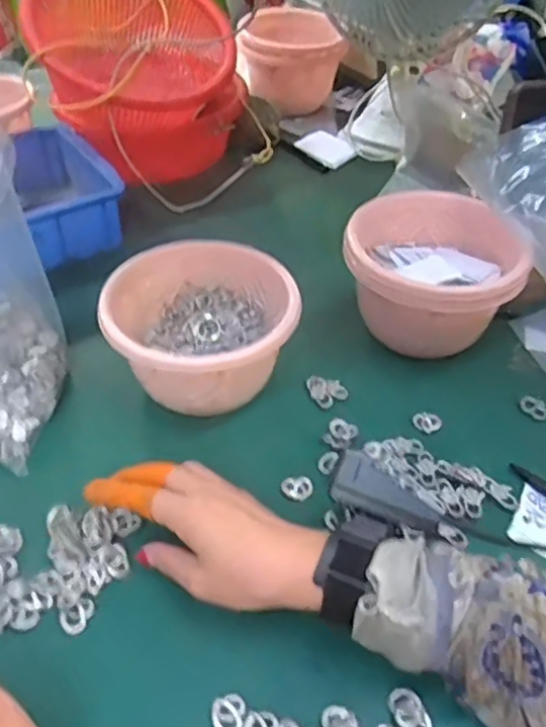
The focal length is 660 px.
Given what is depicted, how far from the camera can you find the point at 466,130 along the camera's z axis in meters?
0.80

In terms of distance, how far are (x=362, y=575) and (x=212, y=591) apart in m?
0.09

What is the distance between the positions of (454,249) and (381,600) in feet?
1.21

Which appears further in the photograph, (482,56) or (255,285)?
(482,56)

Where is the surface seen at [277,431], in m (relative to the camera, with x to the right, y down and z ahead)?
(0.004, 0.054, 0.530)

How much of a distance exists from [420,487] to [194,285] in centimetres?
25.3

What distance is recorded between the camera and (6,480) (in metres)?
0.48

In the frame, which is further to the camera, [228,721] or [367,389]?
[367,389]

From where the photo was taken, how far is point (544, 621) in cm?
33.6

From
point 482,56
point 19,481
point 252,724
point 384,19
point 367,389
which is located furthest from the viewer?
point 482,56

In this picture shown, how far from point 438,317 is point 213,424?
0.20m

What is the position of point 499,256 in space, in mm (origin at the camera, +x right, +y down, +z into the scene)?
(211, -99, 616)

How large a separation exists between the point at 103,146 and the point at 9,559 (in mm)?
494

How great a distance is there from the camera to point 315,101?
36.54 inches

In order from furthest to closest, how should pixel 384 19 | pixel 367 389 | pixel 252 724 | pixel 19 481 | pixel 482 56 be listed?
1. pixel 482 56
2. pixel 384 19
3. pixel 367 389
4. pixel 19 481
5. pixel 252 724

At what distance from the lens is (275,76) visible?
0.91 meters

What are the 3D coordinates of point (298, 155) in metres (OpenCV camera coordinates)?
(0.033, -0.269, 0.859)

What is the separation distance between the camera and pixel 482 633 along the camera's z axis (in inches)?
13.69

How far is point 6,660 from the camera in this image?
0.39m

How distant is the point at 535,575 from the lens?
0.36 metres

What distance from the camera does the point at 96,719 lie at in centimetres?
37.2

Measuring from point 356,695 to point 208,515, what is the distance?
0.13 meters
